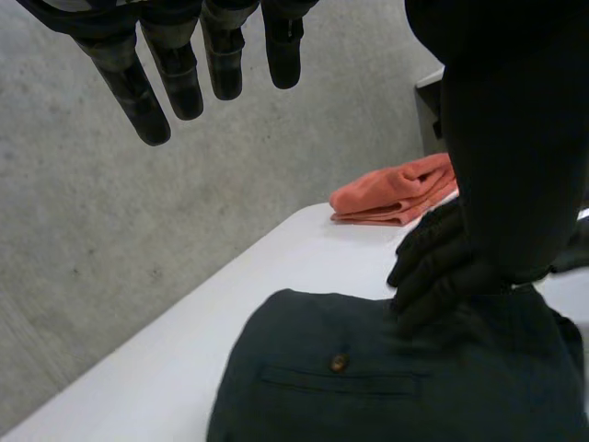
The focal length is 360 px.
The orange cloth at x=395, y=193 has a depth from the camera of 60 cm.
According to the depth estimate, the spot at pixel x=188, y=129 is 77 cm from the camera.
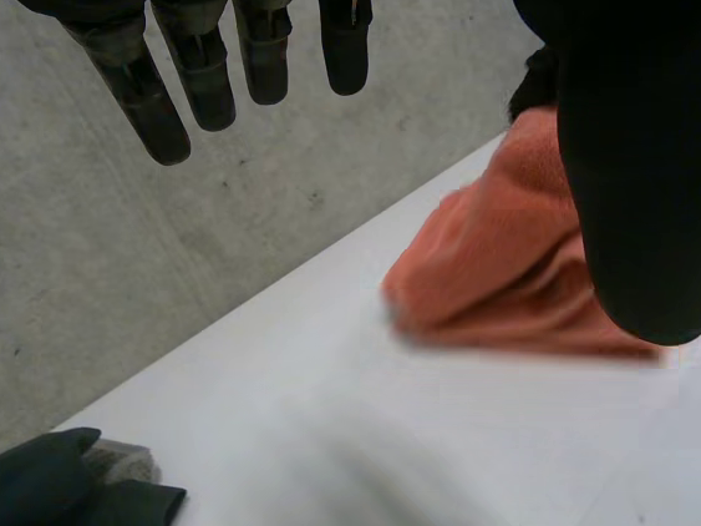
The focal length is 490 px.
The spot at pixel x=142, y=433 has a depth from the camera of 45 cm.
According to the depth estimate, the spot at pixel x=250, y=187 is 68 cm from the camera.
